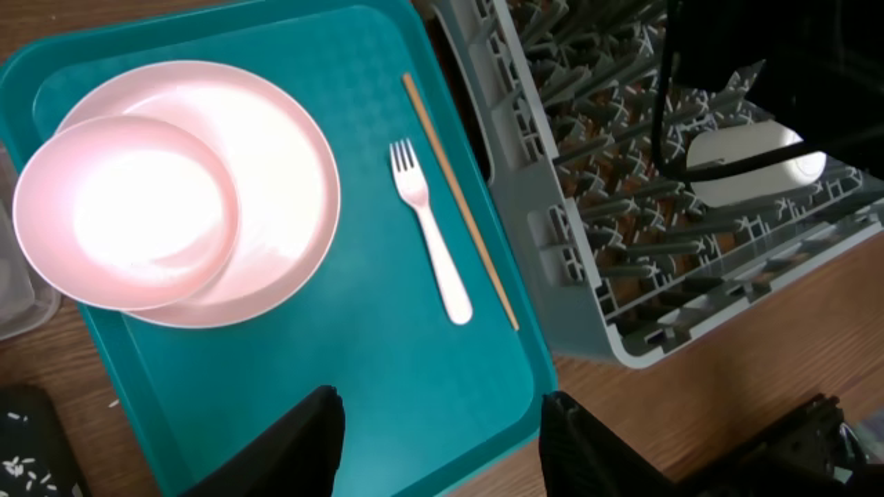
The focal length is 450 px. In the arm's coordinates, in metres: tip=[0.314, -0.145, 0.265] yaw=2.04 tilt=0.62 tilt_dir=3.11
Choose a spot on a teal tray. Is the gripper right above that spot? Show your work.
Teal tray: pixel (444, 384)
Spot straight below the gripper: (328, 318)
Error right in the image: about 0.097 m
Error up in the image: about -0.056 m
Image right, in the arm's axes = (cos(yaw), sin(yaw)) = (cos(2.04), sin(2.04)) = (-0.452, 0.892)
Image up, in the arm's axes = (-sin(yaw), cos(yaw)) = (-0.892, -0.452)
Move = error right * image right + error up * image up = 0.097 * (-0.452, 0.892) + (-0.056) * (-0.892, -0.452) = (0.006, 0.112) m
Target = tip + move = (0.314, -0.145) + (0.006, 0.112) = (0.320, -0.033) m
Distance to move = sqrt(0.006^2 + 0.112^2) = 0.112 m
Lined up (within 0.02 m)? 0.112 >= 0.02, so no
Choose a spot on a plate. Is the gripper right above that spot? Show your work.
Plate: pixel (207, 97)
Spot straight below the gripper: (328, 318)
Error right in the image: about -0.092 m
Error up in the image: about 0.160 m
Image right, in the arm's axes = (cos(yaw), sin(yaw)) = (cos(2.04), sin(2.04)) = (-0.452, 0.892)
Image up, in the arm's axes = (-sin(yaw), cos(yaw)) = (-0.892, -0.452)
Move = error right * image right + error up * image up = -0.092 * (-0.452, 0.892) + 0.160 * (-0.892, -0.452) = (-0.101, -0.154) m
Target = tip + move = (0.314, -0.145) + (-0.101, -0.154) = (0.213, -0.299) m
Distance to move = sqrt((-0.101)^2 + (-0.154)^2) = 0.184 m
Lined up (within 0.02 m)? 0.184 >= 0.02, so no
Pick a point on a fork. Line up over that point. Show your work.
Fork: pixel (409, 178)
Spot straight below the gripper: (328, 318)
Error right in the image: about 0.061 m
Error up in the image: about 0.114 m
Image right, in the arm's axes = (cos(yaw), sin(yaw)) = (cos(2.04), sin(2.04)) = (-0.452, 0.892)
Image up, in the arm's axes = (-sin(yaw), cos(yaw)) = (-0.892, -0.452)
Move = error right * image right + error up * image up = 0.061 * (-0.452, 0.892) + 0.114 * (-0.892, -0.452) = (-0.129, 0.003) m
Target = tip + move = (0.314, -0.145) + (-0.129, 0.003) = (0.185, -0.142) m
Distance to move = sqrt((-0.129)^2 + 0.003^2) = 0.129 m
Lined up before the move (within 0.02 m)? 0.129 >= 0.02, so no
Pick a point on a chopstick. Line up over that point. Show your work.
Chopstick: pixel (406, 78)
Spot straight below the gripper: (328, 318)
Error right in the image: about 0.057 m
Error up in the image: about 0.201 m
Image right, in the arm's axes = (cos(yaw), sin(yaw)) = (cos(2.04), sin(2.04)) = (-0.452, 0.892)
Image up, in the arm's axes = (-sin(yaw), cos(yaw)) = (-0.892, -0.452)
Move = error right * image right + error up * image up = 0.057 * (-0.452, 0.892) + 0.201 * (-0.892, -0.452) = (-0.205, -0.040) m
Target = tip + move = (0.314, -0.145) + (-0.205, -0.040) = (0.109, -0.185) m
Distance to move = sqrt((-0.205)^2 + (-0.040)^2) = 0.209 m
Lined up before the move (within 0.02 m)? 0.209 >= 0.02, so no
